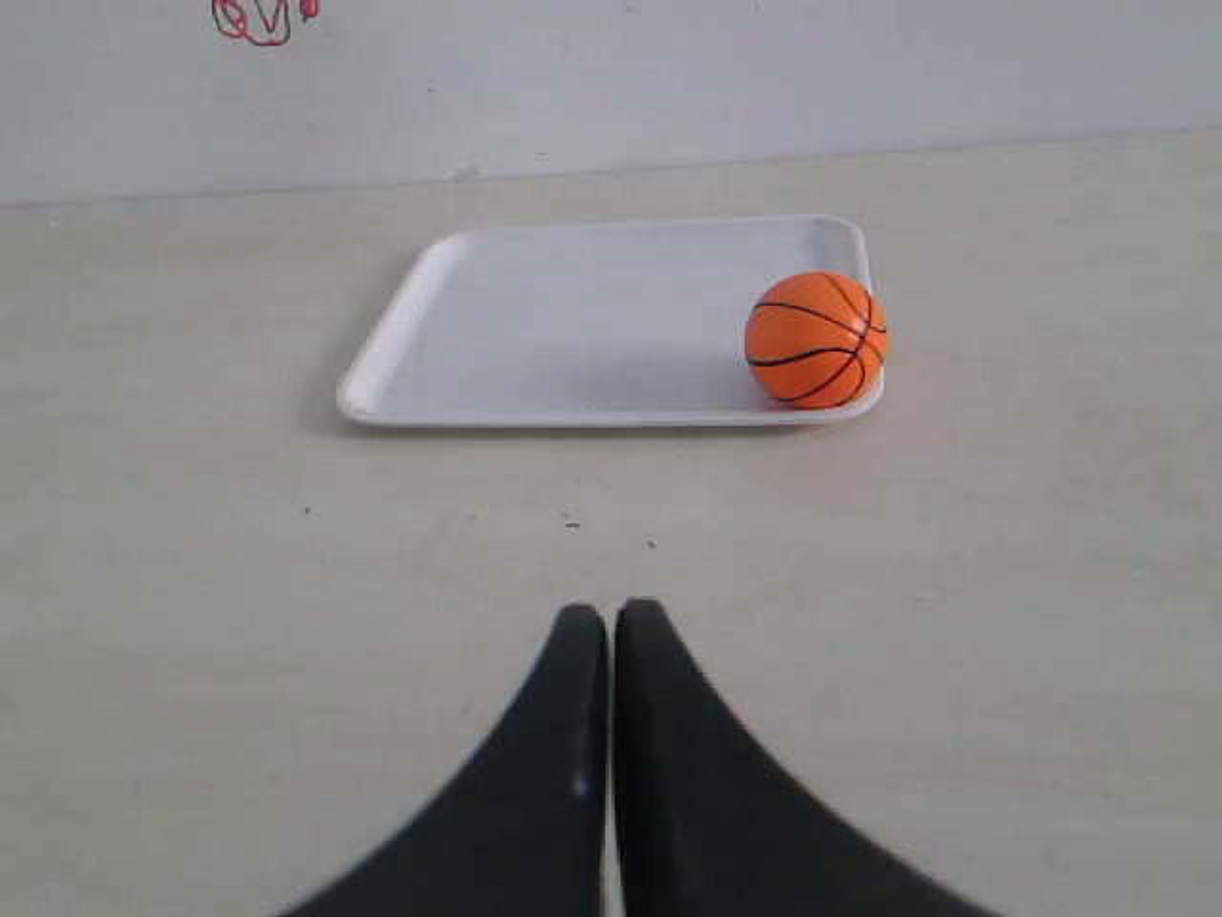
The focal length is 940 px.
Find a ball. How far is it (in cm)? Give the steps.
Pixel: (816, 339)
Edge pixels: (745, 341), (886, 341)
Apparent size = 886 − 745 = 141 px
Real size ≈ 5.8 cm
Depth = focal length × real size ÷ apparent size = 940 × 5.8 ÷ 141 = 38.7 cm
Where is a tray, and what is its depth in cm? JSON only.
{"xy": [575, 325], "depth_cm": 50.3}
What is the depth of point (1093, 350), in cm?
43.2
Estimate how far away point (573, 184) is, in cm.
65.6
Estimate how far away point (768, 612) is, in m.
0.34
